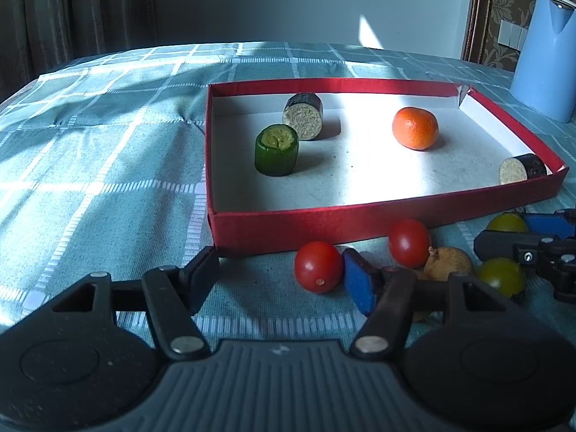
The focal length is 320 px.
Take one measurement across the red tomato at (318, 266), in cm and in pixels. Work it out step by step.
True span ≈ 2.6 cm
Endpoints: (318, 241), (318, 293)
Span in pixels = 293 − 241 = 52 px
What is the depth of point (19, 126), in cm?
29.2
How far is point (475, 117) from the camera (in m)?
0.332
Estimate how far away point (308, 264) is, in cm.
14.4
